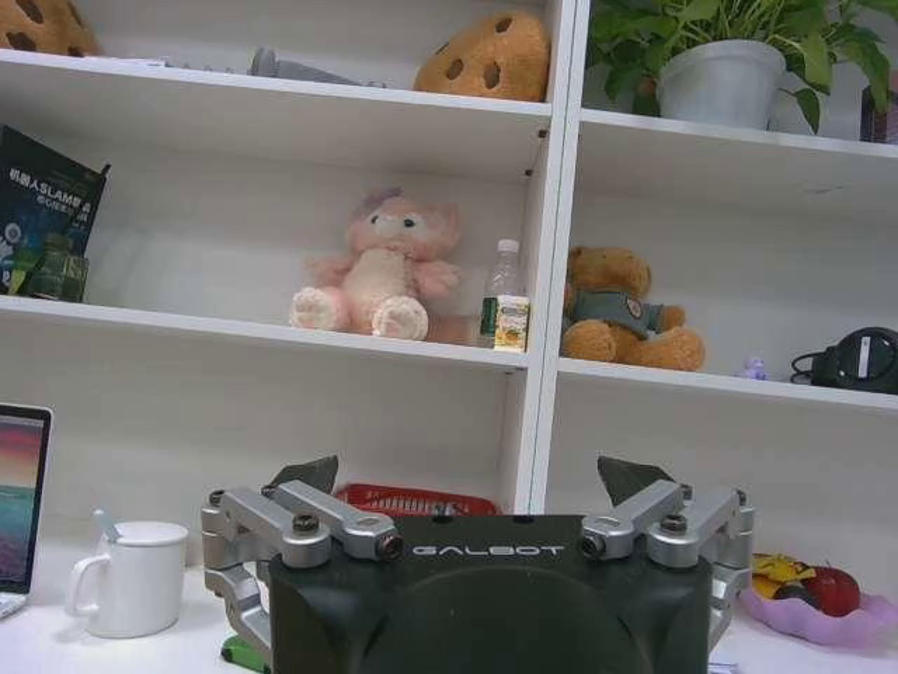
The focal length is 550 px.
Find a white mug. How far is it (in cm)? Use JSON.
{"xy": [138, 567], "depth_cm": 54.7}
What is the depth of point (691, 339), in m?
0.751
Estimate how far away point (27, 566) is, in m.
0.582
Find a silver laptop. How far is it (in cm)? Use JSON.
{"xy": [23, 424], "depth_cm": 58.5}
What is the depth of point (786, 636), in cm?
75.2
